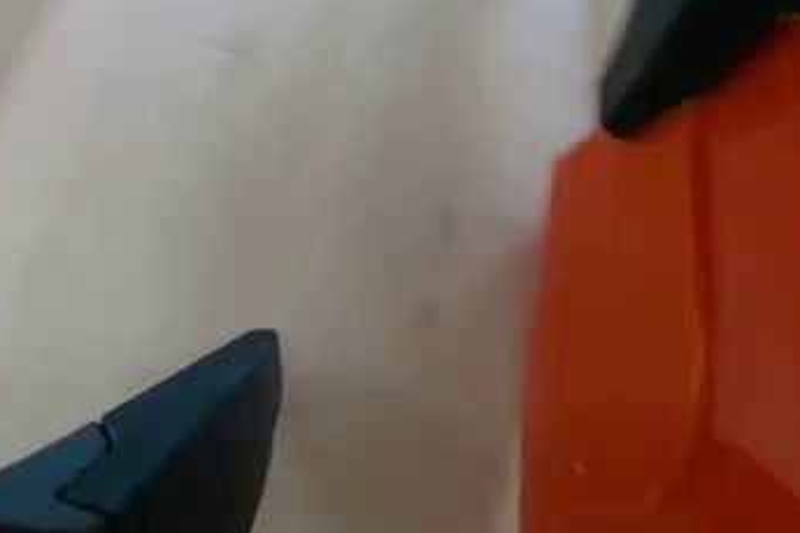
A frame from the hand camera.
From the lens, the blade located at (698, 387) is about 3 inches away.
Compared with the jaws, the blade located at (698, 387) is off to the right.
